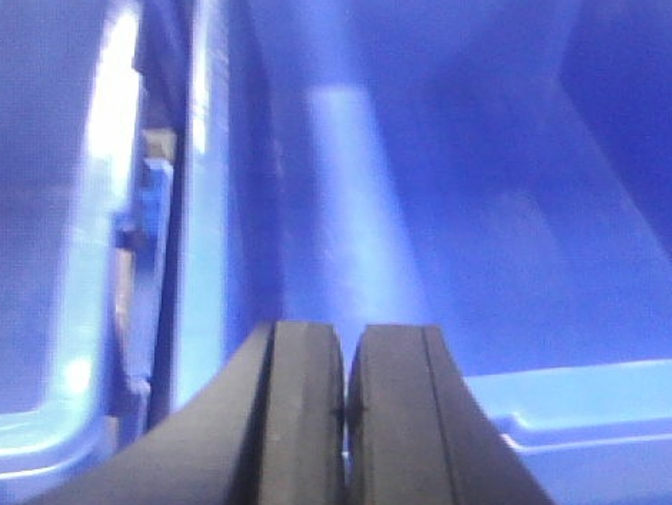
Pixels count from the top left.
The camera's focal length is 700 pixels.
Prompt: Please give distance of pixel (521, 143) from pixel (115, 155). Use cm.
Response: roughly 39.8 cm

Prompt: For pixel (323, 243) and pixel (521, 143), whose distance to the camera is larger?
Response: pixel (521, 143)

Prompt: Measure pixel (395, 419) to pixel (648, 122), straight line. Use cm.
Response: roughly 52.5 cm

